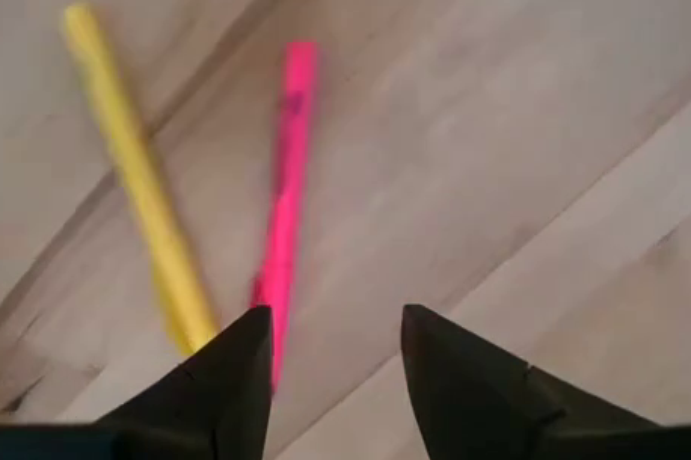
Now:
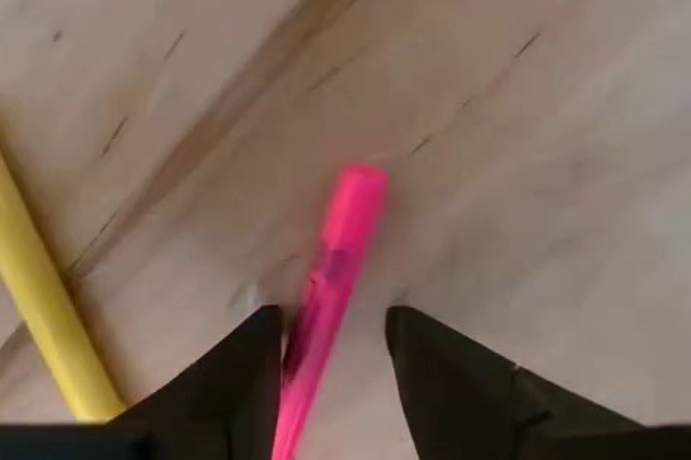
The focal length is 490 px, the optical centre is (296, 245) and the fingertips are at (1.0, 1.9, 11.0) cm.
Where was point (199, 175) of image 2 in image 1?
[231, 64]
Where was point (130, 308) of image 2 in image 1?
[185, 158]
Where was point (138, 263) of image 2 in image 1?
[191, 124]
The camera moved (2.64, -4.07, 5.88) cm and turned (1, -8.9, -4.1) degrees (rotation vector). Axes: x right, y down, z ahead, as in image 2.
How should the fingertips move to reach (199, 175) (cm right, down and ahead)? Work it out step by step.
Match in image 1: (231, 64)
Lens distortion: small
With the camera's turn undone = (231, 64) rotated by (-1, 8.9, 4.1) degrees = (320, 73)
Shift in x = 320 − 199 = 121 px
Pixels from centre = 320 − 296 = 24 px
Depth = (focal length × move right − pixels from centre × move ahead) / shift = (490 × 2.64 − 24 × 5.88) / 121 = (1293.6 − 141.12) / 121 = 1152.48 / 121 = 9.5 cm
Right of the camera = (x − centre x) × depth / focal length = (199 − 296) × 9.5 / 490 = -1.9 cm
Down from the camera = (y − centre y) × depth / focal length = (175 − 245) × 9.5 / 490 = -1.4 cm
Offset = (right, down, depth) − fingertips = (-1.9, -1.4, 9.5) − (1.0, 1.9, 11.0) = (-2.9, -3.3, -1.5) cm
Between the fingers? no
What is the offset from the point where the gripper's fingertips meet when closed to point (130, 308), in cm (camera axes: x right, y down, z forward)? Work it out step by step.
Match in image 1: (185, 158)
Lens distortion: small
With the camera's turn undone = (185, 158) rotated by (-1, 8.9, 4.1) degrees = (269, 164)
Shift in y = 164 − 308 = -144 px
Pixels from centre = 164 − 245 = -81 px
Depth = (focal length × move down − pixels from centre × move ahead) / shift = (490 × (-4.07) − (-81) × 5.88) / (-144) = (-1994.3 − (-476.28)) / (-144) = -1518.02 / (-144) = 10.5 cm
Right of the camera = (x − centre x) × depth / focal length = (130 − 296) × 10.5 / 490 = -3.6 cm
Down from the camera = (y − centre y) × depth / focal length = (308 − 245) × 10.5 / 490 = 1.4 cm
Offset = (right, down, depth) − fingertips = (-3.6, 1.4, 10.5) − (1.0, 1.9, 11.0) = (-4.6, -0.5, -0.5) cm
Between the fingers? maybe
